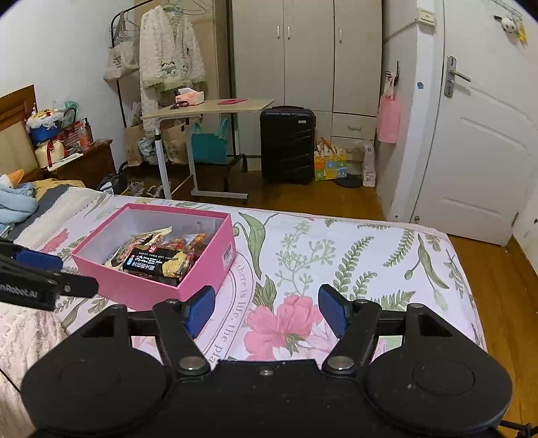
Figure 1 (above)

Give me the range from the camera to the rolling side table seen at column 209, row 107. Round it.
The rolling side table seen at column 209, row 107 has a depth from the camera of 1.03 meters.
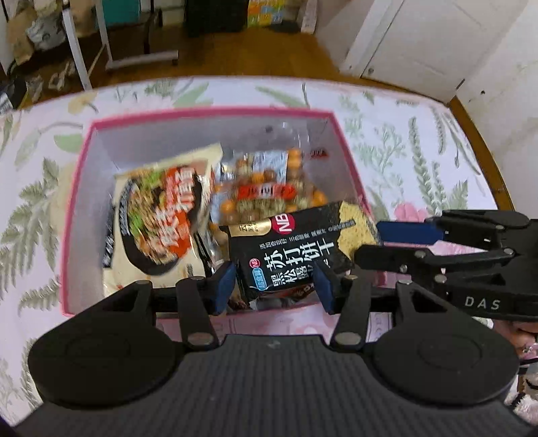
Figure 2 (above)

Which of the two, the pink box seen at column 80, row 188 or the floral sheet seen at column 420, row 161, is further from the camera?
Of the pink box seen at column 80, row 188 and the floral sheet seen at column 420, row 161, the one with the larger depth is the floral sheet.
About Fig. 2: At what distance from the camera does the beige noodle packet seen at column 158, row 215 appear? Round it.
The z-distance from the camera to the beige noodle packet seen at column 158, row 215 is 0.23 meters.
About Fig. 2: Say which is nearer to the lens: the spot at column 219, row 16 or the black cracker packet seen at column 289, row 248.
Of the spot at column 219, row 16 and the black cracker packet seen at column 289, row 248, the one in front from the camera's view is the black cracker packet seen at column 289, row 248.
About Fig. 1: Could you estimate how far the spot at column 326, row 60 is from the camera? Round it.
Along the camera's viewing axis, the spot at column 326, row 60 is 1.41 meters out.
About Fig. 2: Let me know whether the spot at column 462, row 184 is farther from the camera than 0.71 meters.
Nope.
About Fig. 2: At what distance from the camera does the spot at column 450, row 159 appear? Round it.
Relative to the camera, the spot at column 450, row 159 sits at a depth of 0.45 meters.
